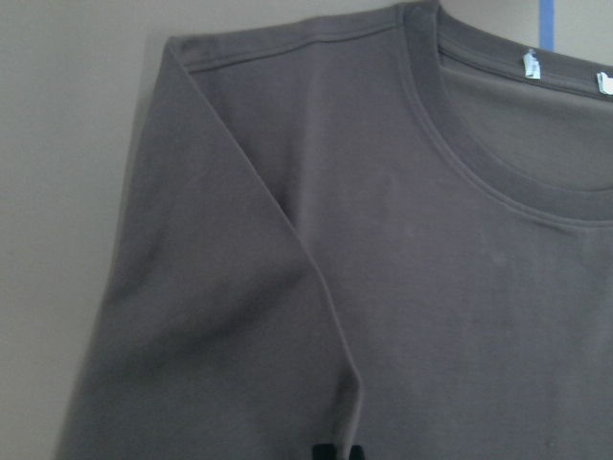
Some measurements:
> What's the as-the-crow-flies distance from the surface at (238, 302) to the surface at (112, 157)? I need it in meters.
Around 0.088 meters.
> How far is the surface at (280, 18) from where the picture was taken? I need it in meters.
Around 0.232 meters.
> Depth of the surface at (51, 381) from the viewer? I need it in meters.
Around 0.184 meters.
